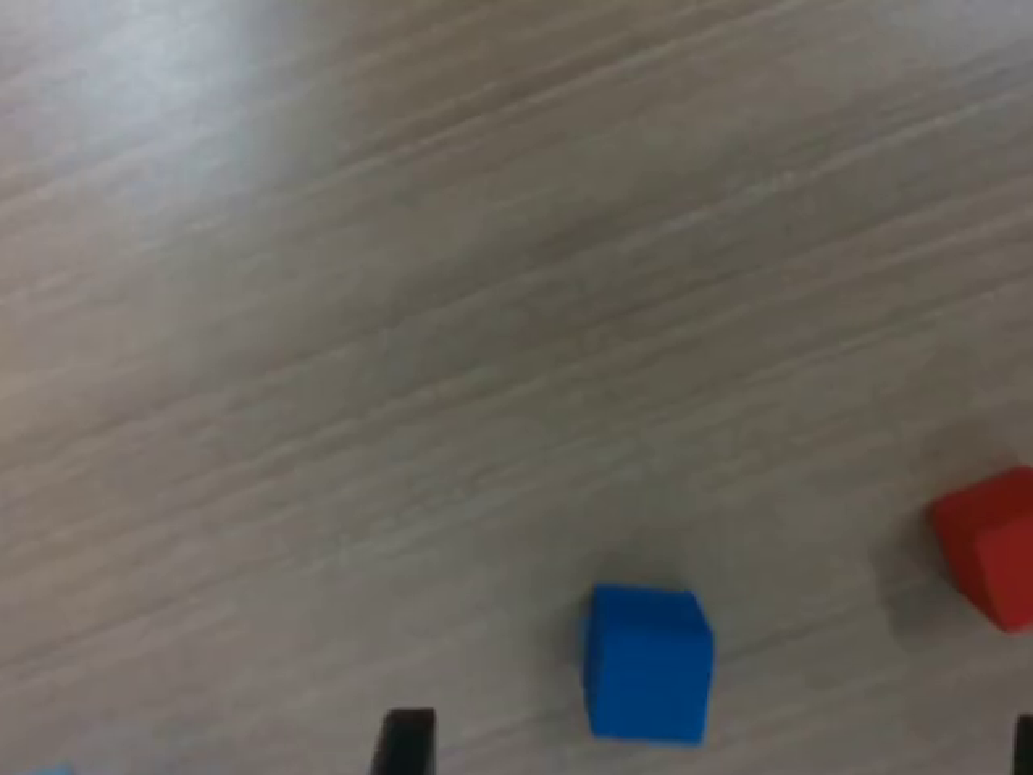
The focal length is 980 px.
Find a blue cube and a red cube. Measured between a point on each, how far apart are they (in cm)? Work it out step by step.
Blue cube: pixel (651, 638), depth ~ 21.9 cm
Red cube: pixel (985, 523), depth ~ 22.0 cm
Offset in the image plane ~ 7.8 cm
Depth offset = 22.0 - 21.9 = 0.1 cm
Total distance = sqrt(offset in the image plane**2 + depth offset**2) = sqrt(7.8**2 + 0.1**2) = 7.8 cm
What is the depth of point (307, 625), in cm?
24.4
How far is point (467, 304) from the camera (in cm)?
23.1
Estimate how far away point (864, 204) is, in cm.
22.8
